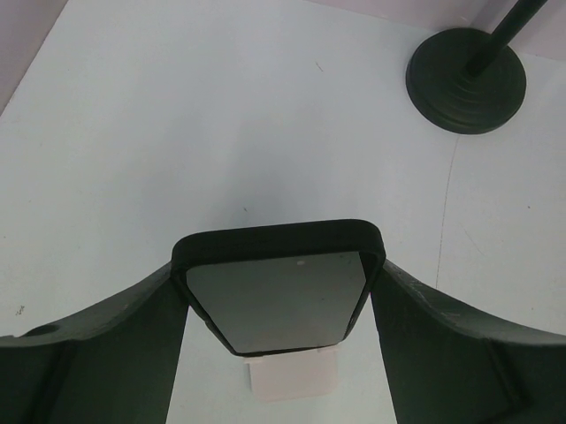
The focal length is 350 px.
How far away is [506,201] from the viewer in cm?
30.9

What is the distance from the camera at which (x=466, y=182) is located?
0.314m

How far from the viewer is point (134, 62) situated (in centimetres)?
34.7

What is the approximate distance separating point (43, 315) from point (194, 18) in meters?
0.318

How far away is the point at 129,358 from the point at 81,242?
0.252 m

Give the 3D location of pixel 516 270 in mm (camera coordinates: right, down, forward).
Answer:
(198, 48, 293)

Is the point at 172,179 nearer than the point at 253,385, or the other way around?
the point at 253,385

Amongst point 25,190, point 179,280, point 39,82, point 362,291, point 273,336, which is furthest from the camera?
point 39,82

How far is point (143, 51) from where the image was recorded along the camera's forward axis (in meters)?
0.350

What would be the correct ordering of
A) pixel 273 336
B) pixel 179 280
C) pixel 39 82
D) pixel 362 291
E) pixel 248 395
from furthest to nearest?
pixel 39 82 > pixel 248 395 > pixel 273 336 > pixel 362 291 > pixel 179 280

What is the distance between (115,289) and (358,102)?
0.278m

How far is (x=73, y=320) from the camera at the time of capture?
8.2 cm

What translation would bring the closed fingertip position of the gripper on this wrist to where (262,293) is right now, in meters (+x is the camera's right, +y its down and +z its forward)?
(-0.008, 0.014, -0.012)

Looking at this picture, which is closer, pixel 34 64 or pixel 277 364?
pixel 277 364

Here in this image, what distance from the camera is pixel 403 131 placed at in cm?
32.8

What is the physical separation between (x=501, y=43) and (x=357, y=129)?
136 millimetres

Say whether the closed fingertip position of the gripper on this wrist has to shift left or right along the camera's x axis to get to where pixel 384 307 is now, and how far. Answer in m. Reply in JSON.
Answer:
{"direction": "right", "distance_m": 0.037}

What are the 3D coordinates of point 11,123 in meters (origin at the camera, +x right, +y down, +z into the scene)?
(-0.262, -0.088, 0.327)

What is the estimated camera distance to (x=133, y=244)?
29.7cm

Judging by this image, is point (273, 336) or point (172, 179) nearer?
point (273, 336)

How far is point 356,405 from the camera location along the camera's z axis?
0.265 meters

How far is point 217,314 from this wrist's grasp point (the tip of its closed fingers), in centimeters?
3.9

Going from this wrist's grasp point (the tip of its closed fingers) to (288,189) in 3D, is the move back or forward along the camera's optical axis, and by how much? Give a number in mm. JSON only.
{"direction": "forward", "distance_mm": 162}

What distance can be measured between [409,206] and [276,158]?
0.420 feet

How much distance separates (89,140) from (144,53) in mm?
106

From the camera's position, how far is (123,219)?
0.994 feet

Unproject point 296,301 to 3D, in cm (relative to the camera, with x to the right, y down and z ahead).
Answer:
(0.5, 3.7, 14.9)
